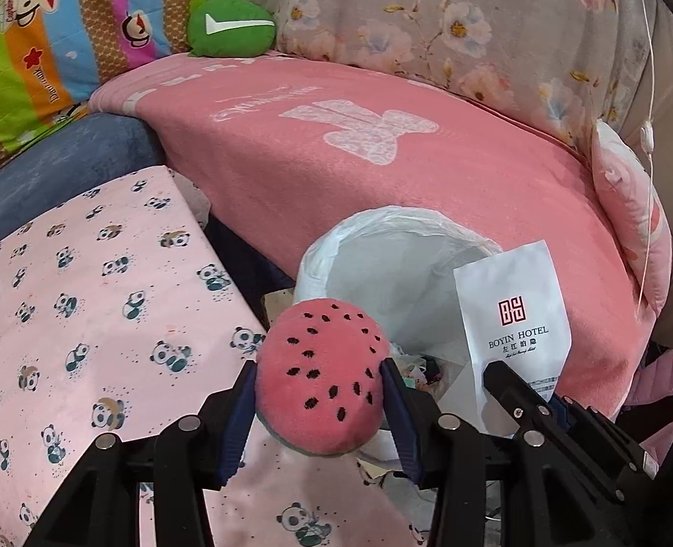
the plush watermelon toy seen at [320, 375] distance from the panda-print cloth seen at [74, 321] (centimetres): 27.8
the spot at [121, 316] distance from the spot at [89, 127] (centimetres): 74.9
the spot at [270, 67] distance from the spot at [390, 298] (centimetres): 77.8
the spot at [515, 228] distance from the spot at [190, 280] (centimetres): 39.5
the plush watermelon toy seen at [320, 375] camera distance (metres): 0.099
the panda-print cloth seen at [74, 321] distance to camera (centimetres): 21.0
